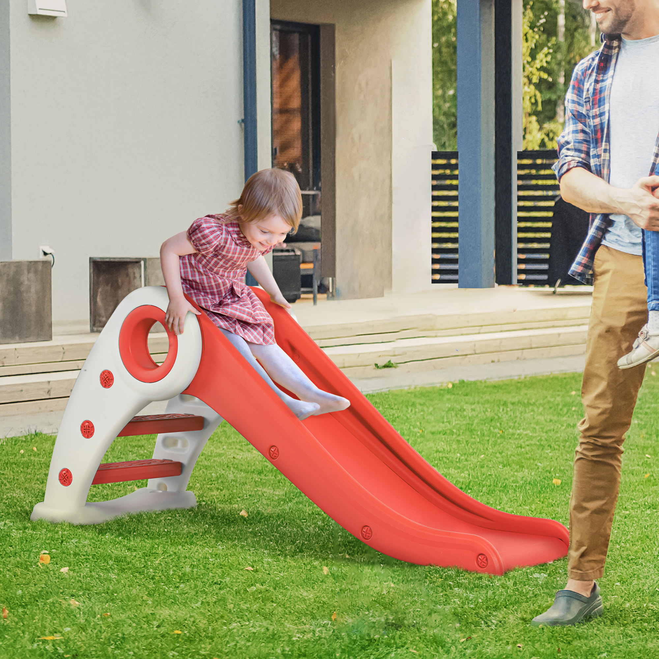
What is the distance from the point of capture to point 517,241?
2793cm

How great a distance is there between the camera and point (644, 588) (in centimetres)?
580

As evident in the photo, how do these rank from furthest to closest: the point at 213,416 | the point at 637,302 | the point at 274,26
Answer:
1. the point at 274,26
2. the point at 213,416
3. the point at 637,302

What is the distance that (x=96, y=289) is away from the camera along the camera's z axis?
46.2 feet

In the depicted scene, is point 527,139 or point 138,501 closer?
point 138,501

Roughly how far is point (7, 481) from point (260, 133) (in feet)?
30.7

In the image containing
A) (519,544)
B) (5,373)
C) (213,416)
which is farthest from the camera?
(5,373)

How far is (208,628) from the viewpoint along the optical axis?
5067mm

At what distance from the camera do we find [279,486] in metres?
8.60

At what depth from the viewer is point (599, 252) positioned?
483 cm

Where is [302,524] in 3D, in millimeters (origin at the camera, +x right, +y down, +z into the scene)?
(-108, 778, 7297)

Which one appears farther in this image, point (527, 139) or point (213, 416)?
point (527, 139)

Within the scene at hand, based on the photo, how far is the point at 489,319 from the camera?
729 inches

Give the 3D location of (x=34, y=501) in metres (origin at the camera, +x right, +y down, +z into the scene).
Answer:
(-1.25, 0.73, 7.75)

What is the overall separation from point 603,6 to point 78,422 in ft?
10.2

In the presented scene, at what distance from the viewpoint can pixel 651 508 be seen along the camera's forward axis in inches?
305

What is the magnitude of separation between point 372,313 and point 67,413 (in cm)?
1098

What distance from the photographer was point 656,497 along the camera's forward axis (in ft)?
26.6

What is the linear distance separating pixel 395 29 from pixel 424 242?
403cm

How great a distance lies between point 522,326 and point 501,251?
8305 millimetres

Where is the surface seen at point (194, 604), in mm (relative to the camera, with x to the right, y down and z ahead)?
(-398, 813, 5410)

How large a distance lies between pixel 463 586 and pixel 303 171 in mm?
16140
